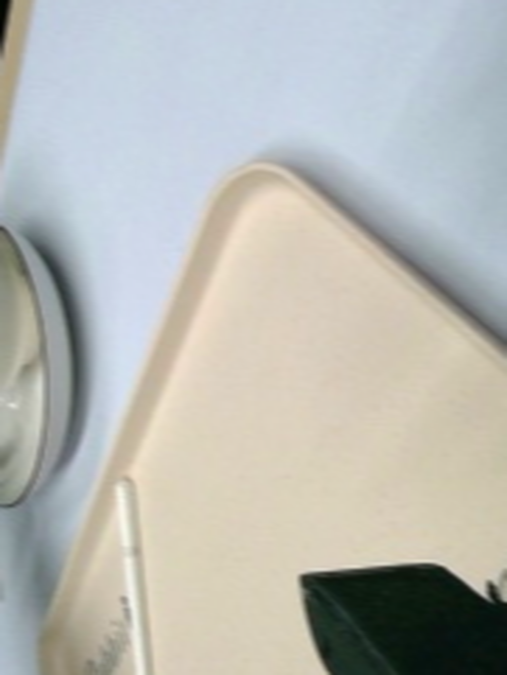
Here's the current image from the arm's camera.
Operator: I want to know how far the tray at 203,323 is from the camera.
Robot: 259 millimeters
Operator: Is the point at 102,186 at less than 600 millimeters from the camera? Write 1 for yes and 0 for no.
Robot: 1
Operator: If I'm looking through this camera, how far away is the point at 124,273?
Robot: 307 millimeters
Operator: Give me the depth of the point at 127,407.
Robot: 290 millimeters
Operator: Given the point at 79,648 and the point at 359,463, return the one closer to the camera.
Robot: the point at 359,463
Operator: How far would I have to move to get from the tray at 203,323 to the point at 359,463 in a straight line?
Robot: 94 millimeters
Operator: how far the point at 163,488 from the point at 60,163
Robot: 193 millimeters
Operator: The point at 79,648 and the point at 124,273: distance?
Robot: 235 millimeters
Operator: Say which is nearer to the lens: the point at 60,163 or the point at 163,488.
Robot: the point at 163,488
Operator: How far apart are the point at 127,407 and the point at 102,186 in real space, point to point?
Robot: 116 millimeters
